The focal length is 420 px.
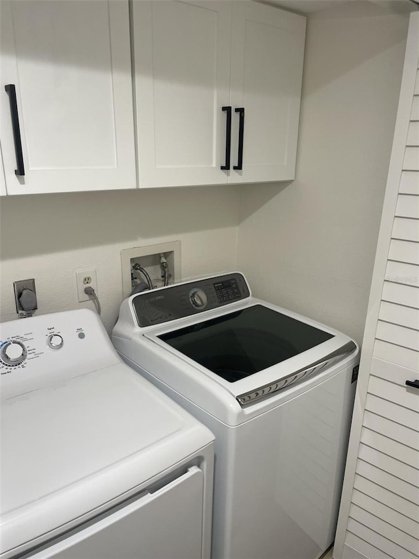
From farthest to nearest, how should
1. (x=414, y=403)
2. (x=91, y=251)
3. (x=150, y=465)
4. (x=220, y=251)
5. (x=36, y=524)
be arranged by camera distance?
(x=220, y=251), (x=91, y=251), (x=414, y=403), (x=150, y=465), (x=36, y=524)

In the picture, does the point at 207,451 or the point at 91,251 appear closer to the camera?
the point at 207,451

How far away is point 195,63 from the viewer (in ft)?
4.22

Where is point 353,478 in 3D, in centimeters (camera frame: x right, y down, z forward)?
(52, 72, 151)

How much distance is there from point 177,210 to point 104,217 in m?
0.34

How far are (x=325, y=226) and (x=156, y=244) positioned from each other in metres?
0.69

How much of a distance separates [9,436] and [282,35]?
1.53 meters

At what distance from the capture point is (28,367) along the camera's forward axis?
1.27 meters

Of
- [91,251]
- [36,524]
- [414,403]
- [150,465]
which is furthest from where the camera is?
[91,251]

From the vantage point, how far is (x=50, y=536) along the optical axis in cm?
85

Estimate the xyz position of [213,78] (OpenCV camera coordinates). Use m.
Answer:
(0.01, -0.64, 1.34)

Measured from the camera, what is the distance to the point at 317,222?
1703 mm

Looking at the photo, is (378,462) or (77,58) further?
(378,462)

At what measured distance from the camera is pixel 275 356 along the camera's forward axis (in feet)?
4.64

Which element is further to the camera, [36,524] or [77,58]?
[77,58]

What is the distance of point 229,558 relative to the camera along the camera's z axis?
1288 millimetres

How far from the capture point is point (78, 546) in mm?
876

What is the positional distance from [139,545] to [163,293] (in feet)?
2.78

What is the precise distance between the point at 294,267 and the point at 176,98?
88 cm

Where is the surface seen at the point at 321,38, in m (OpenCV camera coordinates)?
(0.41, -0.88, 1.54)

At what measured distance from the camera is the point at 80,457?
38.4 inches

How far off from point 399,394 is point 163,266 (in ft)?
3.34

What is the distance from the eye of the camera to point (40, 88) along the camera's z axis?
3.36ft
